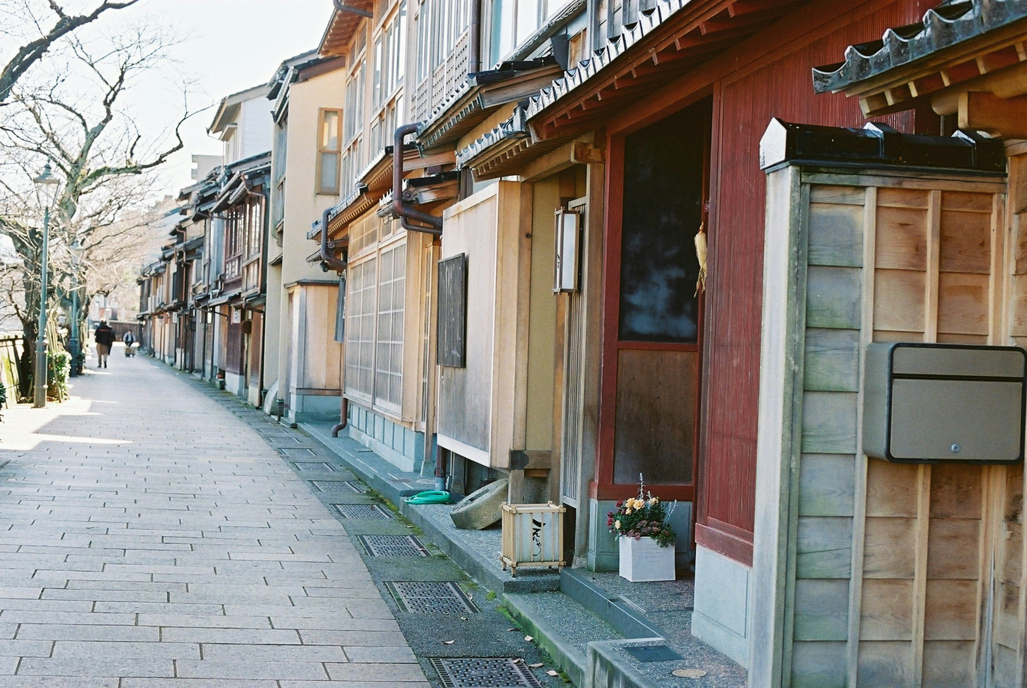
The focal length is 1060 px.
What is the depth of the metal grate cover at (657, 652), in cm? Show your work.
Edges: (624, 648), (682, 657)
Physical span ≈ 33.1 cm
Apparent span = √((682 − 624)² + (657 − 648)²) = 59 px
Distance = focal length × physical span / apparent span = 1060 × 33.1 / 59 = 594.7 cm
